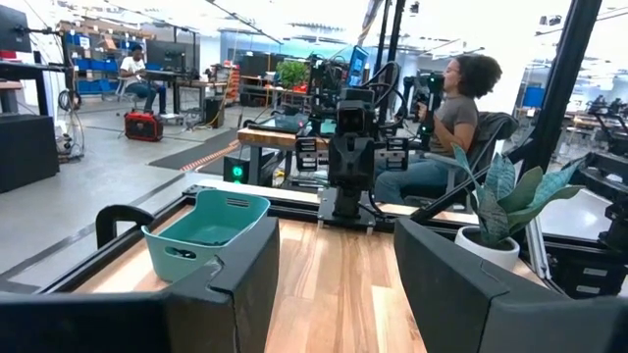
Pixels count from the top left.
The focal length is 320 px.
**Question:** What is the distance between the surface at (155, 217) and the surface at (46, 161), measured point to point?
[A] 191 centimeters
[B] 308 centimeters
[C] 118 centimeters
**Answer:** B

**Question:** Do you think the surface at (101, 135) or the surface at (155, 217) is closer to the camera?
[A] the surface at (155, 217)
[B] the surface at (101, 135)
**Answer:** A

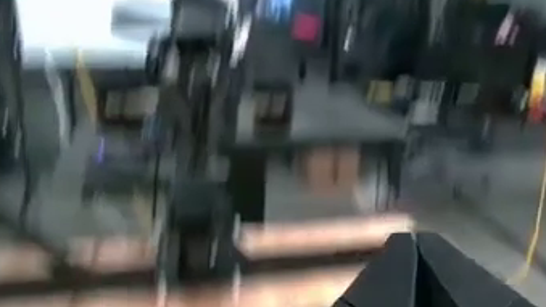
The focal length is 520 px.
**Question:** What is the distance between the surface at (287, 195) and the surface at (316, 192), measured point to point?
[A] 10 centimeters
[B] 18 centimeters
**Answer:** B

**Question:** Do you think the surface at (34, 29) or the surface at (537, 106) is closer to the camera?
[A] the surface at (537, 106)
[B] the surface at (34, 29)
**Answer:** A

